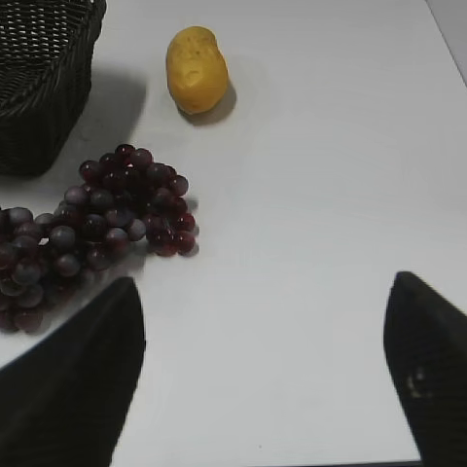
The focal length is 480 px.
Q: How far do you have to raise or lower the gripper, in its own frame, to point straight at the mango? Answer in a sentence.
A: Seen from the wrist camera, the mango sits off the gripper axis vertically, at 1.4cm up.
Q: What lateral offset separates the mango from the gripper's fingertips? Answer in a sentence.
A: Measured sideways from the fingers, the position of the mango is 5.9cm left.
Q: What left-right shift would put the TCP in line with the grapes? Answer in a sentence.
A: Measured sideways from the fingers, the position of the grapes is 12.1cm left.
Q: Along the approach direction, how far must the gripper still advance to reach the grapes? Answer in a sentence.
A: Projected onto the approach axis, the distance from the fingertips to the grapes comes to 18.4cm.
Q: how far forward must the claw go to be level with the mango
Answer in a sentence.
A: Measured along the approach axis, the fingertips are short of the mango by 35.6cm.
